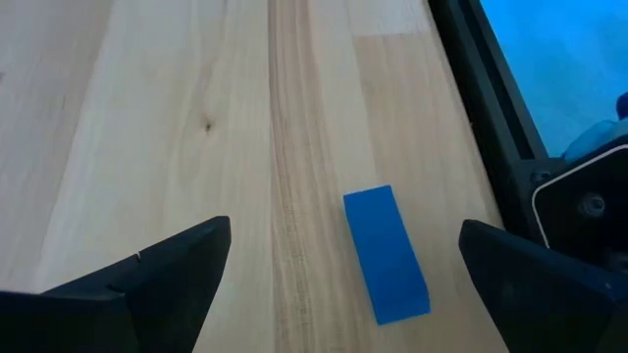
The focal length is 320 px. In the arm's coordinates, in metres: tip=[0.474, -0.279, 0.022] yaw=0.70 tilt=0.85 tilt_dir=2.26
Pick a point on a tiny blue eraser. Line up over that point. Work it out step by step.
Tiny blue eraser: pixel (387, 255)
Spot straight below the gripper: (341, 252)
Error right in the image ≈ 0.017 m
Error up in the image ≈ -0.003 m
Image right, in the arm's axes = (cos(yaw), sin(yaw)) = (cos(0.70), sin(0.70)) = (0.765, 0.644)
Image up, in the arm's axes = (-sin(yaw), cos(yaw)) = (-0.644, 0.765)
Move = error right × image right + error up × image up = 0.017 × (0.765, 0.644) + (-0.003) × (-0.644, 0.765) = (0.015, 0.009) m
New position = tip + move = (0.474, -0.279) + (0.015, 0.009) = (0.489, -0.270) m
Length of the move = √(0.015² + 0.009²) = 0.017 m
Lined up already (within 0.02 m)? 0.017 < 0.02, so yes
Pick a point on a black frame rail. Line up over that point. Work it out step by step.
Black frame rail: pixel (490, 108)
Spot straight below the gripper: (341, 252)
Error right in the image ≈ 0.074 m
Error up in the image ≈ 0.067 m
Image right, in the arm's axes = (cos(yaw), sin(yaw)) = (cos(0.70), sin(0.70)) = (0.765, 0.644)
Image up, in the arm's axes = (-sin(yaw), cos(yaw)) = (-0.644, 0.765)
Move = error right × image right + error up × image up = 0.074 × (0.765, 0.644) + 0.067 × (-0.644, 0.765) = (0.013, 0.099) m
New position = tip + move = (0.474, -0.279) + (0.013, 0.099) = (0.487, -0.180) m
Length of the move = √(0.013² + 0.099²) = 0.100 m
Lined up already (within 0.02 m)? 0.100 ≥ 0.02, so no
